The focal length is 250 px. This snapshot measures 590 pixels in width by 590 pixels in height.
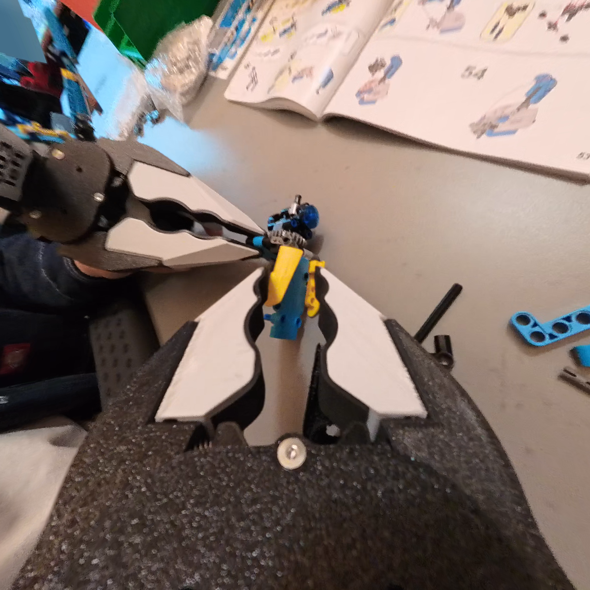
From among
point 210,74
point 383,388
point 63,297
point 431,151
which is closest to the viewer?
point 383,388

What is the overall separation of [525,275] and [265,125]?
259 mm

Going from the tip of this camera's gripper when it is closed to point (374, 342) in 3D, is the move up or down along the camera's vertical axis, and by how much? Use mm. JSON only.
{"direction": "down", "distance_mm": 31}

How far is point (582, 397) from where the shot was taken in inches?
3.87

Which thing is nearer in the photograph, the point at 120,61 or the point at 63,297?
the point at 63,297

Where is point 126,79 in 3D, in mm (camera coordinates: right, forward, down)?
(-333, 489, -426)

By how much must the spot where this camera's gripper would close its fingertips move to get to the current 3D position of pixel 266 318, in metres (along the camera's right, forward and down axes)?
(-0.017, 0.007, 0.030)

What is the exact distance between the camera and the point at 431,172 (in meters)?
0.152

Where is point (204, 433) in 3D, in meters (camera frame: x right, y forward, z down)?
(-0.023, 0.063, 0.035)

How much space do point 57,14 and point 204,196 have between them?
3.009 m

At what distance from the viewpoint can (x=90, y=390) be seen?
351 mm

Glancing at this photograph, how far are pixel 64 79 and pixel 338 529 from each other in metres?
0.590

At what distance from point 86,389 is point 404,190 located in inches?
17.92

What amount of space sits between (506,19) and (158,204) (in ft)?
0.783

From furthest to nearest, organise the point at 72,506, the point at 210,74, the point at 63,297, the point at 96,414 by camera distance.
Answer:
the point at 96,414 > the point at 210,74 > the point at 63,297 > the point at 72,506

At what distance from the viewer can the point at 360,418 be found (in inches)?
2.56

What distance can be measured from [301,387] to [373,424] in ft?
0.360

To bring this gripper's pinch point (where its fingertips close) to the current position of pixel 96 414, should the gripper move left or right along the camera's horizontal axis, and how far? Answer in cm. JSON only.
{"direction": "left", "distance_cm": 30.7}

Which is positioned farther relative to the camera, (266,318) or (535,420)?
(266,318)

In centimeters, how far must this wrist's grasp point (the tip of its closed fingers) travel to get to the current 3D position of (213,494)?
11.9

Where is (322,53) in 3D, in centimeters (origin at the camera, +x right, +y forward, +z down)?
(2.3, 20.4, -19.9)

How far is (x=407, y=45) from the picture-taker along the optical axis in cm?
16.7

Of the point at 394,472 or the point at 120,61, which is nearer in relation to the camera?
the point at 394,472

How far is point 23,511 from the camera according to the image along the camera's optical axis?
9.30 inches

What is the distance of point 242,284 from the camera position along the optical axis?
0.376 feet

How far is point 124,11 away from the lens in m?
0.343

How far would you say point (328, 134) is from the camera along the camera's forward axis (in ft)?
0.678
